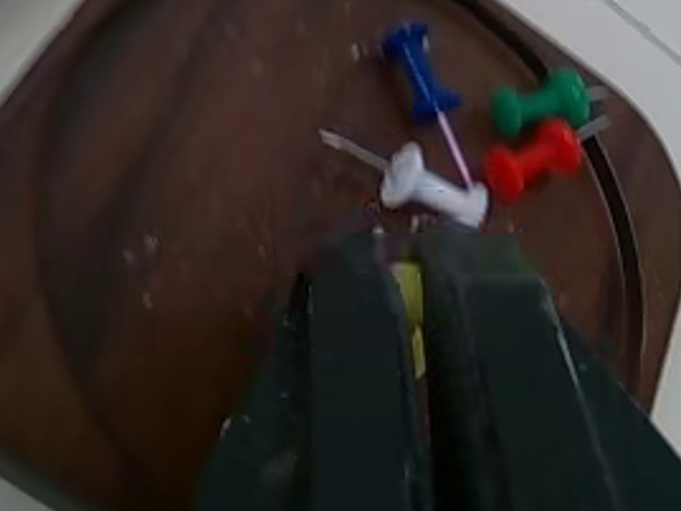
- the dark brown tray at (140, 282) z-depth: 113 mm
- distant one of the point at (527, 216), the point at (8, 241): The point at (527, 216)
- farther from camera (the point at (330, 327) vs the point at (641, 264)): The point at (641, 264)
